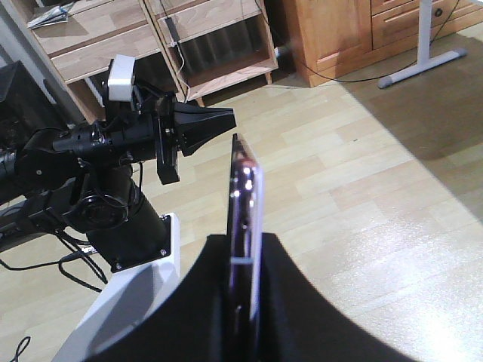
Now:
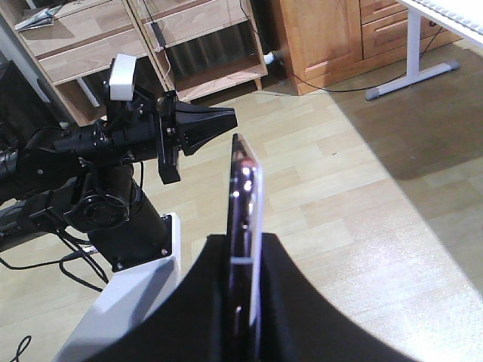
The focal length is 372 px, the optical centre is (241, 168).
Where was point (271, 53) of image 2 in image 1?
[277, 49]
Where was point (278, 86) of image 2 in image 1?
[287, 79]
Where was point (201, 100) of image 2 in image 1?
[213, 96]
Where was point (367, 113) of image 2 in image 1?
[382, 100]
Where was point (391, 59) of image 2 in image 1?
[400, 49]
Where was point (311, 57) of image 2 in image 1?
[323, 49]
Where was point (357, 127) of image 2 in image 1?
[374, 113]
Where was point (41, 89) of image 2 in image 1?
[48, 90]
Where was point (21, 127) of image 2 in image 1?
[35, 127]
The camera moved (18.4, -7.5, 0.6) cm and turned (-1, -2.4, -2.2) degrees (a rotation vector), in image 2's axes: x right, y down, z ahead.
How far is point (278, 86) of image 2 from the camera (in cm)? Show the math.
Same point in image 1: (287, 79)
Lens distortion: small
Corrected for the turn = (287, 79) rotated by (1, 2.4, 2.2) degrees = (307, 74)
Parallax in x = 307 - 278 = 29 px
Pixels from centre = 307 - 241 = 66 px
Depth = (focal length * move right - pixels from centre * move ahead) / parallax = (372 * 18.4 - 66 * 0.6) / 29 = (6844.8 - 39.6) / 29 = 6805.2 / 29 = 234.7 cm
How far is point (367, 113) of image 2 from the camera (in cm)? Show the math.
Same point in image 1: (382, 100)
Lens distortion: small
Corrected for the turn = (382, 100) rotated by (1, 2.4, 2.2) degrees = (403, 98)
Parallax in x = 403 - 367 = 36 px
Pixels from centre = 403 - 241 = 162 px
Depth = (focal length * move right - pixels from centre * move ahead) / parallax = (372 * 18.4 - 162 * 0.6) / 36 = (6844.8 - 97.2) / 36 = 6747.6 / 36 = 187.4 cm
